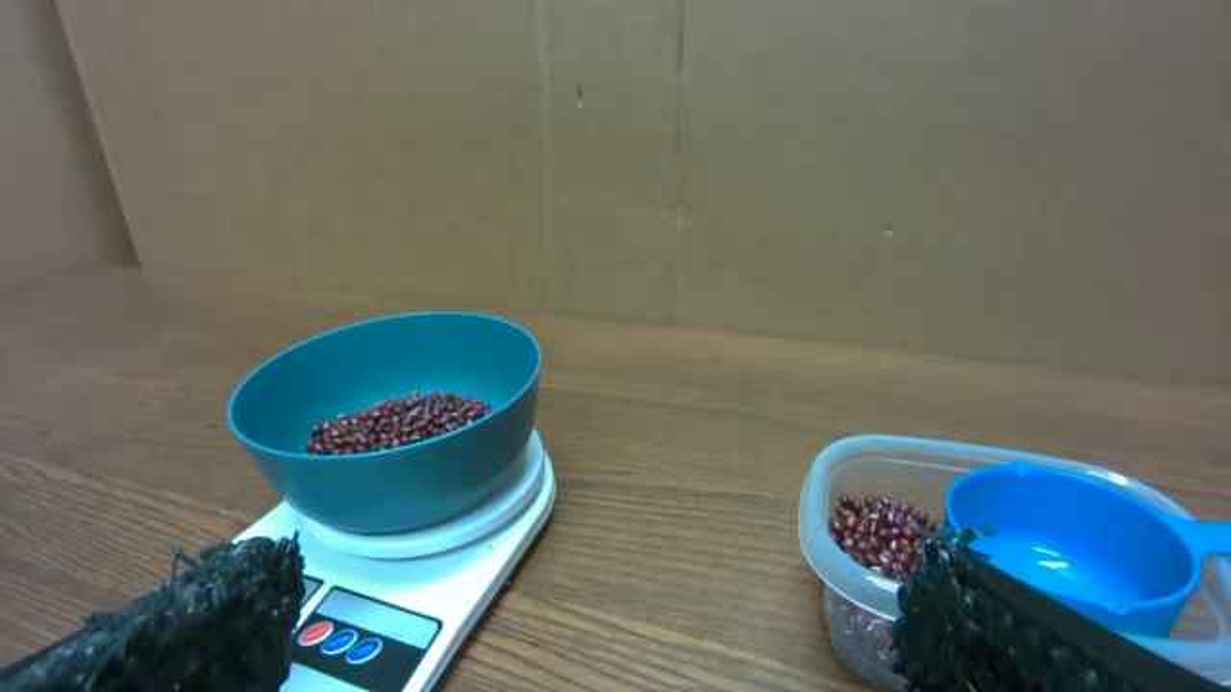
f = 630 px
Question: Set the gripper width for the bowl at <387, 491>: how wide is it? Round it.
Answer: Looks like 5 in.

Question: How much distance separates the camera from the bowl at <387, 491>? Round it.
Answer: Roughly 12 in from the viewpoint.

